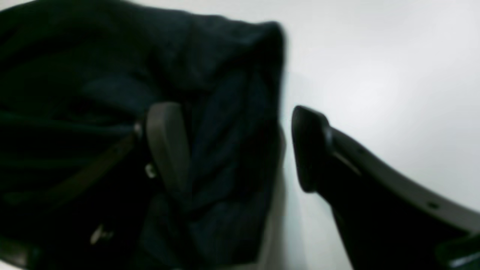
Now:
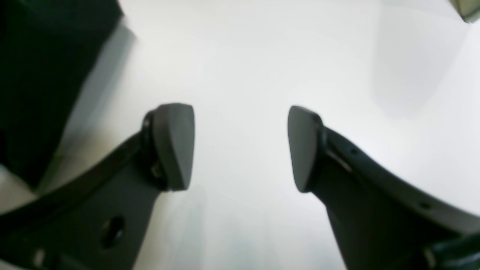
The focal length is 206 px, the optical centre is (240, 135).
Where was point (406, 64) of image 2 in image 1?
out of view
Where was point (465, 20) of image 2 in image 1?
out of view
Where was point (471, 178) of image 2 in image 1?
out of view
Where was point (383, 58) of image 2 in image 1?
out of view
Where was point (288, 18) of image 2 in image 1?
out of view
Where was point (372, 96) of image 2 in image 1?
out of view
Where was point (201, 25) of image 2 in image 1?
out of view
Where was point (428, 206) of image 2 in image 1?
on the gripper
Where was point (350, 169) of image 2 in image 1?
on the gripper
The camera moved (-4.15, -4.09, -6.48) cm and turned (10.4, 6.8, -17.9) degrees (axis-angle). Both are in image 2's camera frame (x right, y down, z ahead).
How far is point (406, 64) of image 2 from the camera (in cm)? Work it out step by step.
In image 1: out of view, so can't triangulate
Depth by eye: about 25.5 cm
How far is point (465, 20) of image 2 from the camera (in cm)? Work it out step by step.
In image 1: out of view, so can't triangulate
Depth by eye: about 30.3 cm
